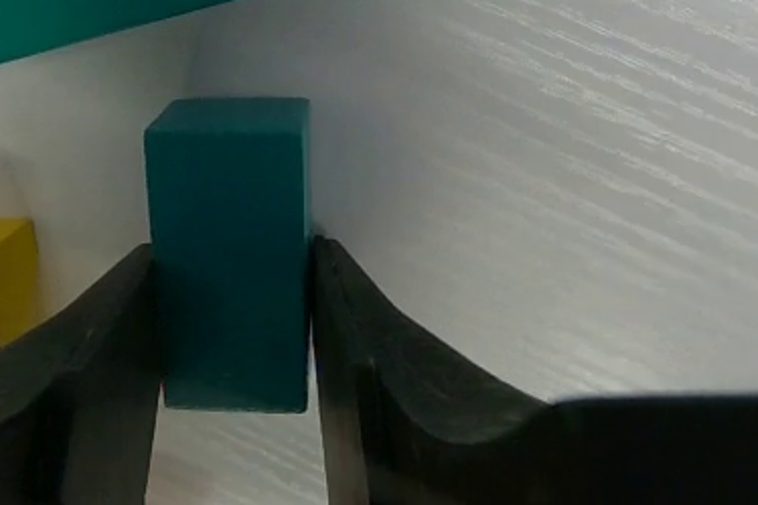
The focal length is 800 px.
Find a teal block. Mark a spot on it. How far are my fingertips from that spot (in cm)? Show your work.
Where the fingertips would meet: pixel (239, 257), depth ≈ 14.9 cm
Teal block: pixel (225, 157), depth ≈ 12.7 cm
Forward = object depth - fingertip depth = 12.7 - 14.9 = -2.2 cm
Right of the fingertips ≈ -0.1 cm
Down from the fingertips ≈ -1.9 cm
Distance = √(forward² + right² + down²) = √((-2.2)² + (-0.1)² + (-1.9)²) = 2.9 cm
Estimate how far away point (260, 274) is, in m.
0.130
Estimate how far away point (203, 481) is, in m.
0.173
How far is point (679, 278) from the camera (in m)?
0.142
